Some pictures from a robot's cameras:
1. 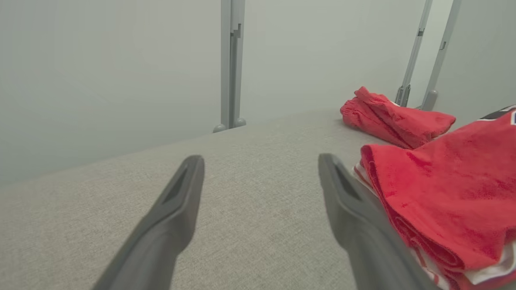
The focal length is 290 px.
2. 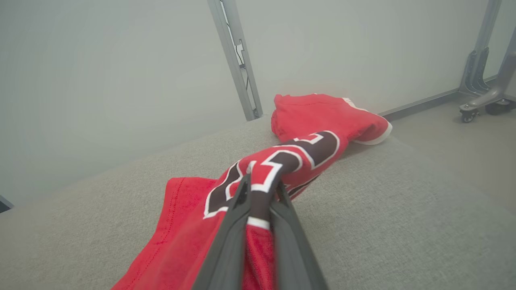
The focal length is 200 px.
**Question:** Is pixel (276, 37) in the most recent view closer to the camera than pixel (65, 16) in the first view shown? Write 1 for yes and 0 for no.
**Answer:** 0

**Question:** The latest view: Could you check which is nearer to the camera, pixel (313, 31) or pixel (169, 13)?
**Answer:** Pixel (169, 13).

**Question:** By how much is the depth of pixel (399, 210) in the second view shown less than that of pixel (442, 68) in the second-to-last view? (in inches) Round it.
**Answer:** 39 inches.

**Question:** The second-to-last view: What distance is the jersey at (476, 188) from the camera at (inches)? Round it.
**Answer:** 9 inches.

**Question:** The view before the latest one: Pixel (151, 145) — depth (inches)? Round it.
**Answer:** 27 inches.

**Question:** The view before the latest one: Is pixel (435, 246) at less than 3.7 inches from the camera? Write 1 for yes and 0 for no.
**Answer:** 0

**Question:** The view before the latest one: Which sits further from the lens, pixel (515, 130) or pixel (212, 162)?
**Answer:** Pixel (212, 162).

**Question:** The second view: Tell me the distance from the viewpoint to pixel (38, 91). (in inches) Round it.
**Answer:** 22 inches.

